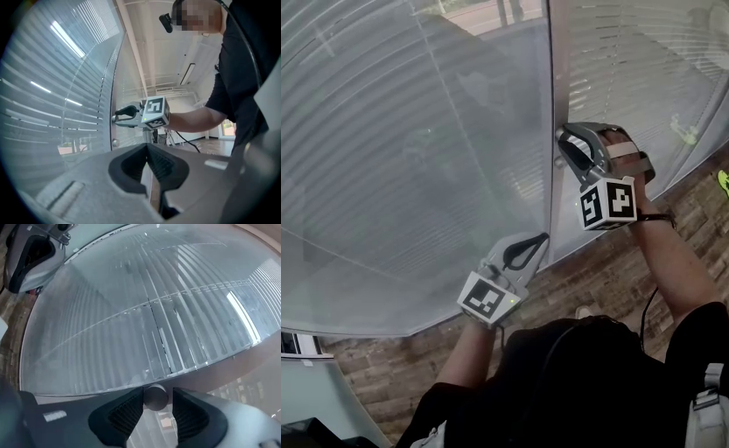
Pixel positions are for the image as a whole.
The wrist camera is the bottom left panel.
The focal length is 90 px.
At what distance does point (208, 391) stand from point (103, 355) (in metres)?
0.19

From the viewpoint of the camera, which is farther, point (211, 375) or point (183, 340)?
point (183, 340)

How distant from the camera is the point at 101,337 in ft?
0.65

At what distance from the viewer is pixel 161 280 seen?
205 millimetres

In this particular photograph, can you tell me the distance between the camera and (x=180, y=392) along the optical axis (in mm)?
73

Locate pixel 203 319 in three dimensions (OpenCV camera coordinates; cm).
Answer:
(11.0, -3.2, 13.9)

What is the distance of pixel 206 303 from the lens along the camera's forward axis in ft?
0.48

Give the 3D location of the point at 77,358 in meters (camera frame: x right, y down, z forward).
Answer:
(-0.153, 0.051, 0.204)

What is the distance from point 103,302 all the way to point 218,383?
0.953 feet

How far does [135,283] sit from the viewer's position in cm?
22.7

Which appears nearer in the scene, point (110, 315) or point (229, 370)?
point (229, 370)

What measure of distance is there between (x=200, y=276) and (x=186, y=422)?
27.8cm

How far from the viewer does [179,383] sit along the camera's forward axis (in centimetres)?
9.5

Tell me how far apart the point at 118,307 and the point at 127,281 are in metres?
0.09

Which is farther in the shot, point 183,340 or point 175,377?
point 183,340

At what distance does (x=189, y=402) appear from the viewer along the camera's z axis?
55mm

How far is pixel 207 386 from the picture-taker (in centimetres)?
8.1
